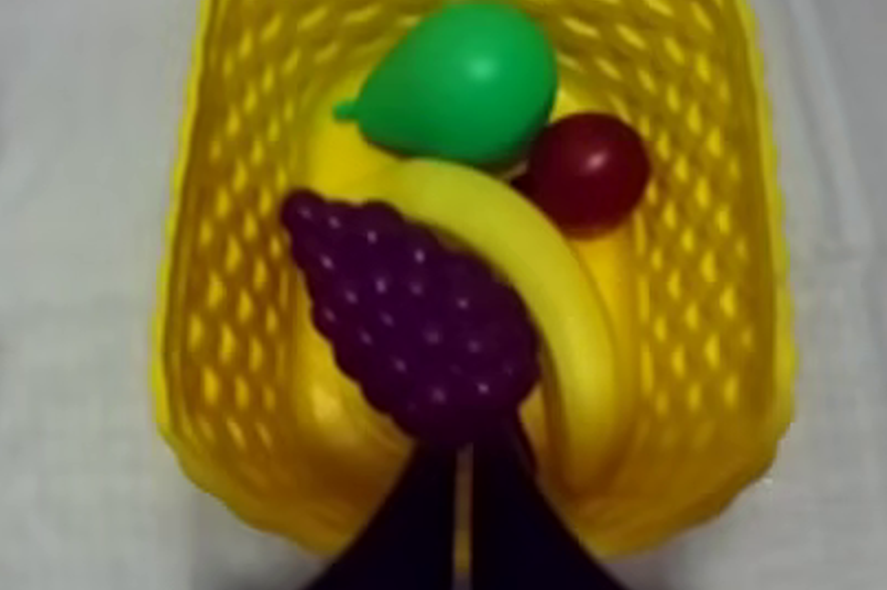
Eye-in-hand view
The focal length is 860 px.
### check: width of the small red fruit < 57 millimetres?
yes

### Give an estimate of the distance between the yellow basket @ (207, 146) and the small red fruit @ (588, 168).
approximately 135 millimetres

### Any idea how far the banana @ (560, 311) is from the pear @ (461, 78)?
approximately 88 millimetres

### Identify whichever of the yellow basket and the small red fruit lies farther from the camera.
the small red fruit

